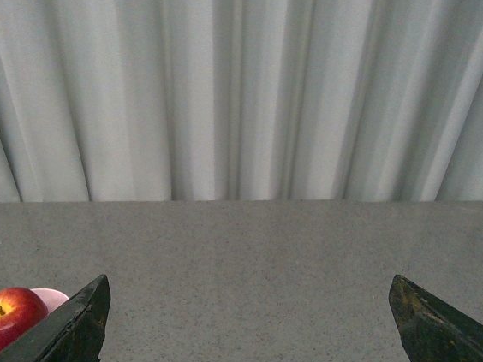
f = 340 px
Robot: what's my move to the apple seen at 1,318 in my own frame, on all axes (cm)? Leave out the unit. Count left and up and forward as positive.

+23.4, -21.1, +17.2

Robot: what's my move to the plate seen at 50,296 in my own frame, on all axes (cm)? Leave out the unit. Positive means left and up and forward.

+22.2, -25.0, +24.5

